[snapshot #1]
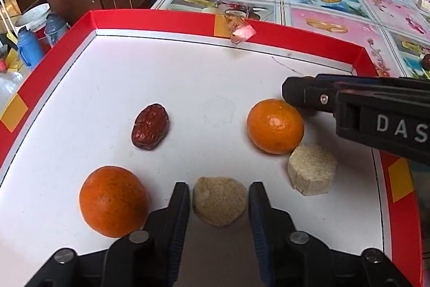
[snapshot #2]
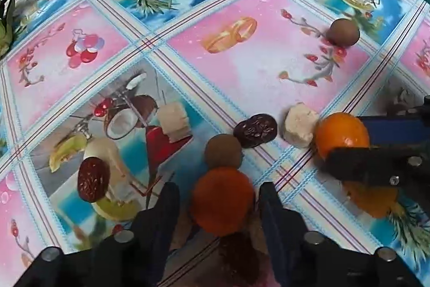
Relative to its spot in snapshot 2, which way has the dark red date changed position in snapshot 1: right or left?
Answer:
left
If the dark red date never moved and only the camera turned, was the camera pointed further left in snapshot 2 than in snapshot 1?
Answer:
yes
